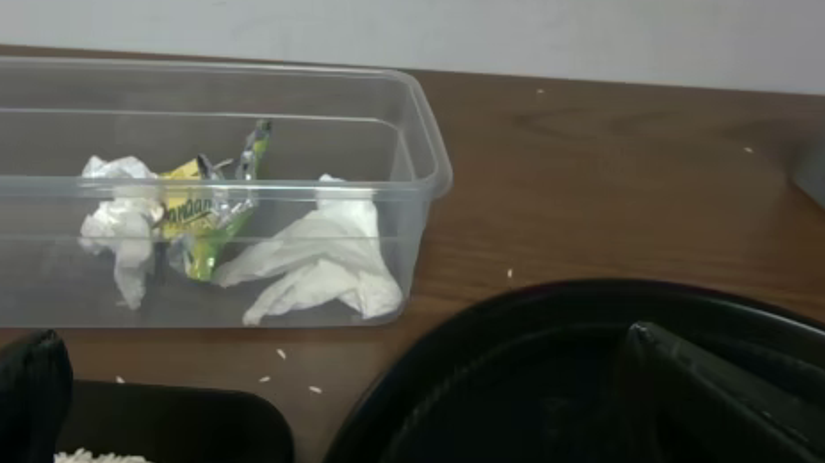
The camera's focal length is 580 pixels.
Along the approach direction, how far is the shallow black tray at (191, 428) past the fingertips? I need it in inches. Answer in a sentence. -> Counting only the direction the gripper points, the shallow black tray at (191, 428) is ahead of the jaw tips by 3.6 inches.
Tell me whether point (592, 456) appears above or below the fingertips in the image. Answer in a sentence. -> Point (592, 456) appears below the fingertips in the image.
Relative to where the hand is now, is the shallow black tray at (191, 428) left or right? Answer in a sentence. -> To reach the shallow black tray at (191, 428), the hand has to go left.
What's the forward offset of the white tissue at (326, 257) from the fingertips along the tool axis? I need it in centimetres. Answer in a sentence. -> To be level with the white tissue at (326, 257), the gripper must still advance 16.6 centimetres.
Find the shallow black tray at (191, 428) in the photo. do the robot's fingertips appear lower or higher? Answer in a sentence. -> In the photo, the robot's fingertips appear higher than the shallow black tray at (191, 428).
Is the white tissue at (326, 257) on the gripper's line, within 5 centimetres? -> no
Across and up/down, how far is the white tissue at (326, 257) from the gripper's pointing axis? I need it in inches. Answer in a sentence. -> Move the gripper 0.3 inches to the left and 4.0 inches down.
